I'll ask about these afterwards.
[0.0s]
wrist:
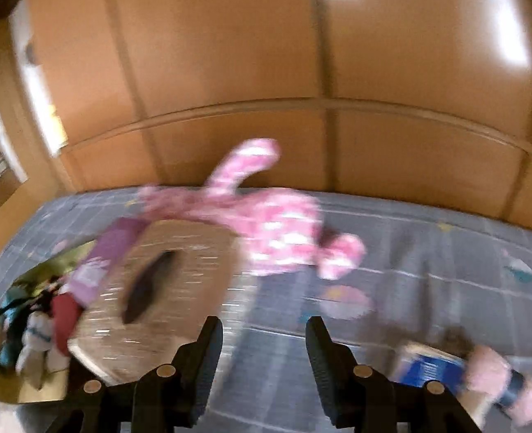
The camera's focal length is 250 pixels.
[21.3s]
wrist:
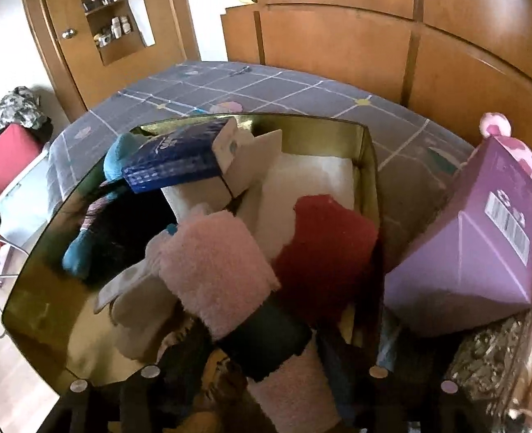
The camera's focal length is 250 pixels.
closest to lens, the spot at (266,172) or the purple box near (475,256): The purple box near (475,256).
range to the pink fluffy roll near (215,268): 11.0 centimeters.
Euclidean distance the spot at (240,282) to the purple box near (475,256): 10.5 centimeters.
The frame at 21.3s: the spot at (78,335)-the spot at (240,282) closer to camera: The spot at (240,282).
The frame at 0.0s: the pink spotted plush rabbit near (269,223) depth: 23.6 centimeters.
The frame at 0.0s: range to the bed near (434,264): 28.2 centimeters.
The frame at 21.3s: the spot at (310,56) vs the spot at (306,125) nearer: The spot at (306,125).
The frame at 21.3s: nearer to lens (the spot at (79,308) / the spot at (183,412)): The spot at (183,412).
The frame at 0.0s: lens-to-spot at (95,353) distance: 13.8 centimeters.
